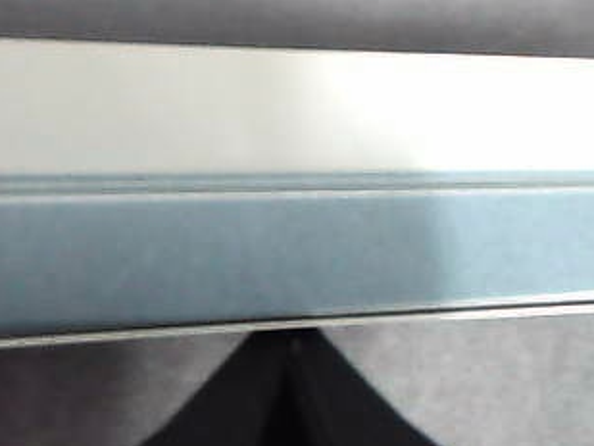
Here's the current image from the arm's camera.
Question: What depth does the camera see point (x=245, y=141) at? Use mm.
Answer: approx. 126 millimetres

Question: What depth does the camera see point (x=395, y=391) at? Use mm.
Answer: approx. 180 millimetres

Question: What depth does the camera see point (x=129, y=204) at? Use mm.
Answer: approx. 117 millimetres

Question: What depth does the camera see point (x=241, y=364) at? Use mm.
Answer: approx. 113 millimetres

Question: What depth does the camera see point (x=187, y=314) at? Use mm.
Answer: approx. 116 millimetres

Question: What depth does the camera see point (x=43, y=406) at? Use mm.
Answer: approx. 159 millimetres

